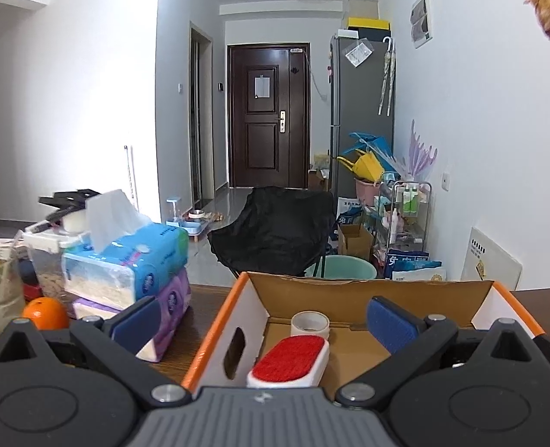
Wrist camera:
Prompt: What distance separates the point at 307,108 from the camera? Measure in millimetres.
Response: 4296 mm.

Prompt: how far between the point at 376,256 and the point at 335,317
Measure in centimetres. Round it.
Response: Estimated: 172 cm.

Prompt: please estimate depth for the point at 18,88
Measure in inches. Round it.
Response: About 93 in from the camera.

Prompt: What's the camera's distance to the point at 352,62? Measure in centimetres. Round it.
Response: It's 254 cm away.

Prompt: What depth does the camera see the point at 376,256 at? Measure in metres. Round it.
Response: The point at 376,256 sits about 2.01 m away.

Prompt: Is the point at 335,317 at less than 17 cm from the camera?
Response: Nope

